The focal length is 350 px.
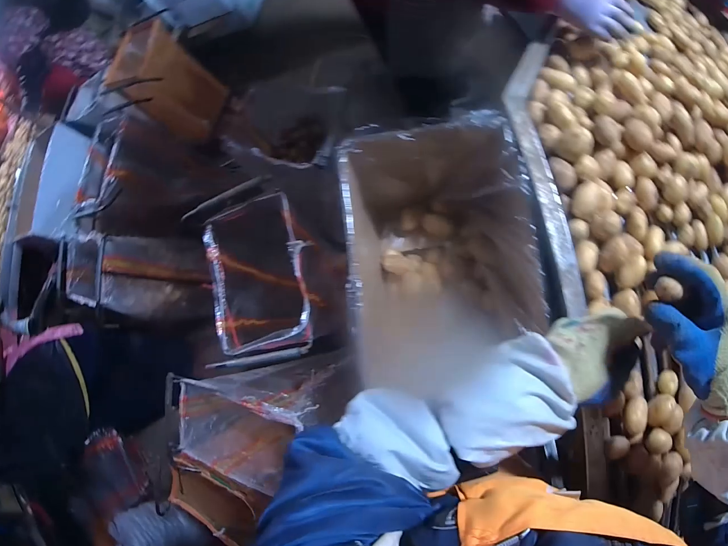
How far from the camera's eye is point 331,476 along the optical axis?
0.779ft

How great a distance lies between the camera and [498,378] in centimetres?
28.2

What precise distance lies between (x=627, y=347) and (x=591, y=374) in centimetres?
4.9

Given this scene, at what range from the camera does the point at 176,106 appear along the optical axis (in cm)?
91.9

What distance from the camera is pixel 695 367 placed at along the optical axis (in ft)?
0.559

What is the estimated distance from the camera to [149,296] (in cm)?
94.2

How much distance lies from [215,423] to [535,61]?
0.978 metres

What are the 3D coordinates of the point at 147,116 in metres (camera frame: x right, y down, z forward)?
(-0.713, -0.488, 0.870)

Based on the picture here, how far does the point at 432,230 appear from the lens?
0.680 metres

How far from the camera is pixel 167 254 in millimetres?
993

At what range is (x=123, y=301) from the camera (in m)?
0.787

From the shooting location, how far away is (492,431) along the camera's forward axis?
26.3cm

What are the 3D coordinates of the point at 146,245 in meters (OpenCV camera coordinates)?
(-0.683, -0.078, 0.926)

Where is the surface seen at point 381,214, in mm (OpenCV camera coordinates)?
(31, -109, 636)

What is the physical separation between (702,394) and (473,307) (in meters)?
0.469

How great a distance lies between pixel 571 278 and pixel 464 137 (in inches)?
9.60
